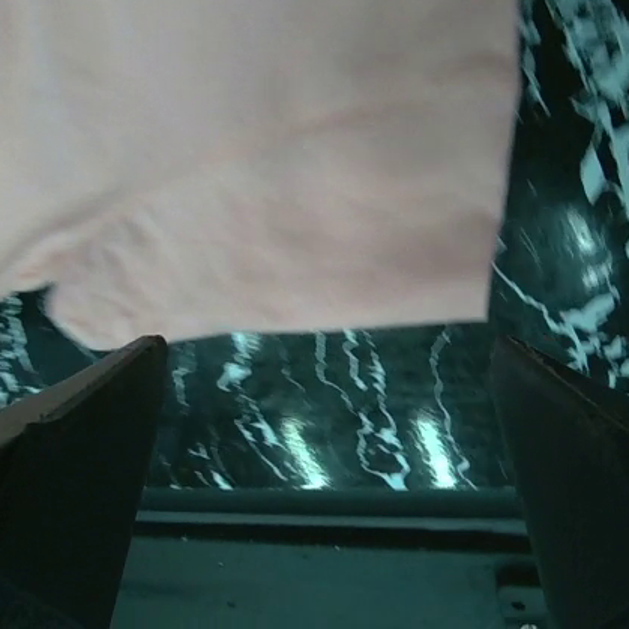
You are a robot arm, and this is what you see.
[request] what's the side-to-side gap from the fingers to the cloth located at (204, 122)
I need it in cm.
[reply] left 4.8 cm
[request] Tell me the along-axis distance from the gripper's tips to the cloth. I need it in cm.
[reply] 11.1 cm
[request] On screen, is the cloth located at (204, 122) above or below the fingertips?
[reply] above
